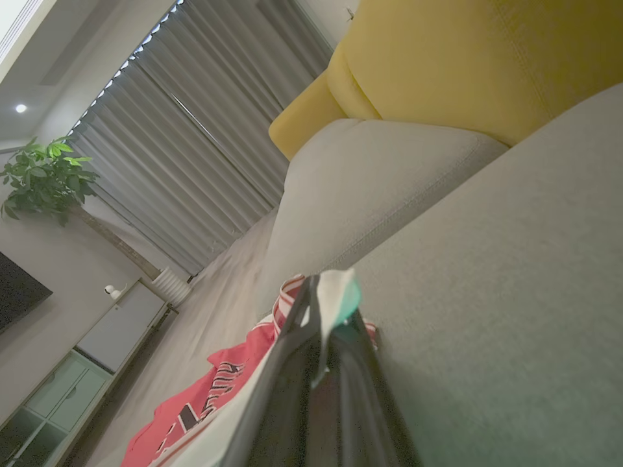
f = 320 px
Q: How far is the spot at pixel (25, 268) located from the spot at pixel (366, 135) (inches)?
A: 112.9 in
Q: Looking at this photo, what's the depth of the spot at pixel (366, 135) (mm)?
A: 1076 mm
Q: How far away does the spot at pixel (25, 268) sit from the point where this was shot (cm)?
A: 249.0 cm
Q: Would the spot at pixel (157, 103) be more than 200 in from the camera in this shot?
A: No
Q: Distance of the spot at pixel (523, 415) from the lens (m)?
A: 0.137 m
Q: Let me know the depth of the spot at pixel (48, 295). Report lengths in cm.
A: 243.0 cm
